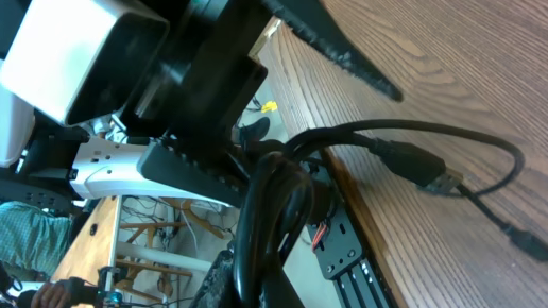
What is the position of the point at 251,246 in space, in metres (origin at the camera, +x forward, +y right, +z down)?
(0.080, -0.005, 0.021)

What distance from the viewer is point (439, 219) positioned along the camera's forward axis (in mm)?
386

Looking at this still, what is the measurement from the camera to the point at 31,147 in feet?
1.206

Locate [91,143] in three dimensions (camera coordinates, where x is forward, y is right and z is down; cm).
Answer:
(39.2, -21.4, -1.2)

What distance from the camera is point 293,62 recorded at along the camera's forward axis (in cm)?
75.2

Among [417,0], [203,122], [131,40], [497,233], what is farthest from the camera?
[417,0]

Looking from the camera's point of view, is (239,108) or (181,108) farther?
(239,108)

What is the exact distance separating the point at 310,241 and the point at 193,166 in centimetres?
37.1

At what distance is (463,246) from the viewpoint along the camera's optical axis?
35.7 cm

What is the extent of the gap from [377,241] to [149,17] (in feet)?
1.300

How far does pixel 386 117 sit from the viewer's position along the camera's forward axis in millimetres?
495

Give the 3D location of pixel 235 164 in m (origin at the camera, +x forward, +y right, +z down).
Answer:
(0.191, -0.022, 0.006)

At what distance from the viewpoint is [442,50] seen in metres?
0.458

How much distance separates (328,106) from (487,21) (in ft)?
0.841

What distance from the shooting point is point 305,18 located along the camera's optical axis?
13.3 cm

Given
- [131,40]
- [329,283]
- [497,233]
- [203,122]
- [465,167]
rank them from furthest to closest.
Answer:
[329,283]
[465,167]
[497,233]
[203,122]
[131,40]

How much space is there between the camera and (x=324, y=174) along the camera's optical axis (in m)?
0.505

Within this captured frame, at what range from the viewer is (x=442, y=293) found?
1.171ft

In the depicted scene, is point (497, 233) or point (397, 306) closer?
point (497, 233)

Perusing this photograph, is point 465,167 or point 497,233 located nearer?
point 497,233

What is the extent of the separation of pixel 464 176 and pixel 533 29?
0.572ft

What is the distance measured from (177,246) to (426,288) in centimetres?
215.0

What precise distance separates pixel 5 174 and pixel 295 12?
1.216ft
